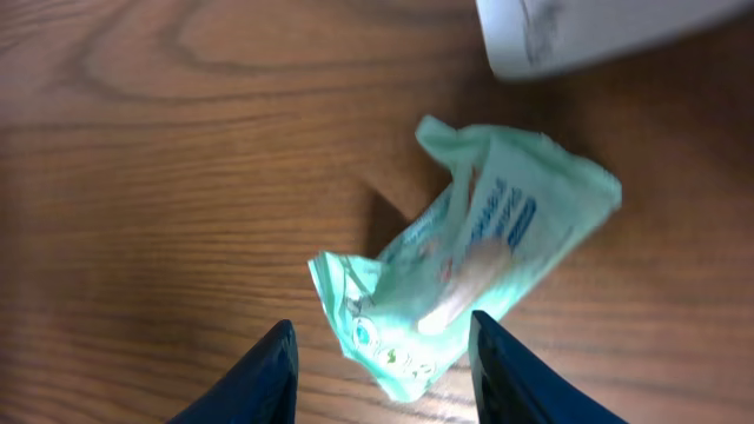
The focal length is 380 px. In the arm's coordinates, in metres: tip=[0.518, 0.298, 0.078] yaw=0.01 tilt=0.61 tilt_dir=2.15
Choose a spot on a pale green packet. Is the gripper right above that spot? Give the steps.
Pale green packet: pixel (546, 196)
Spot straight below the gripper: (418, 316)
Error right in the picture ≈ 0.044 m
Error up in the picture ≈ 0.045 m
Picture right, in the arm's axes = (cos(yaw), sin(yaw)) = (cos(0.01), sin(0.01)) = (1.000, 0.010)
Picture up, in the arm's axes = (-sin(yaw), cos(yaw)) = (-0.010, 1.000)
Move = error right * picture right + error up * picture up = 0.044 * (1.000, 0.010) + 0.045 * (-0.010, 1.000) = (0.044, 0.045) m
Goal = tip + move = (0.518, 0.298) + (0.044, 0.045) = (0.562, 0.343) m
Length of the move = sqrt(0.044^2 + 0.045^2) = 0.063 m
Lined up (within 0.02 m)? 0.063 >= 0.02, so no
